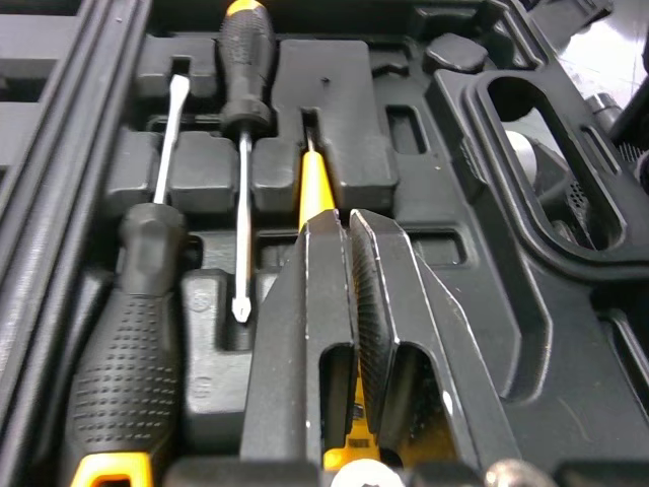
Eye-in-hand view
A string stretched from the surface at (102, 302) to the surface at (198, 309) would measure 0.025 m.
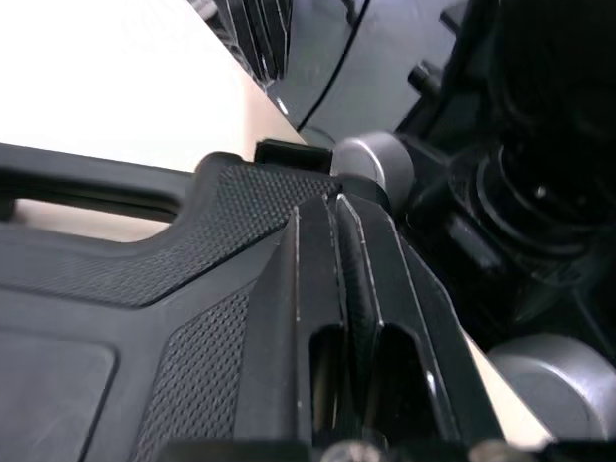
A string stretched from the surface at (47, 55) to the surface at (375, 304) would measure 0.298 m.
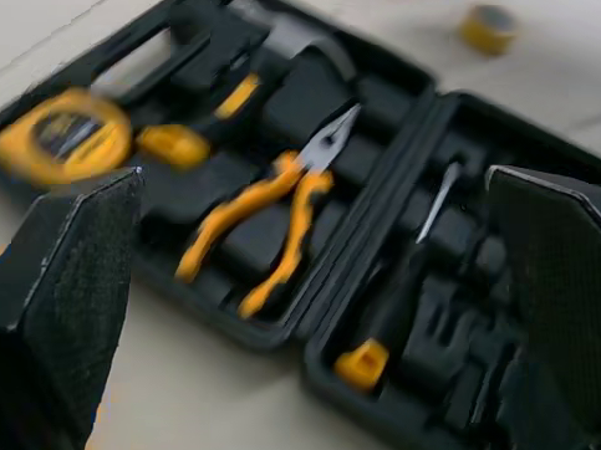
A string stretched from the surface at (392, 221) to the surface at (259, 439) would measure 0.128 m.
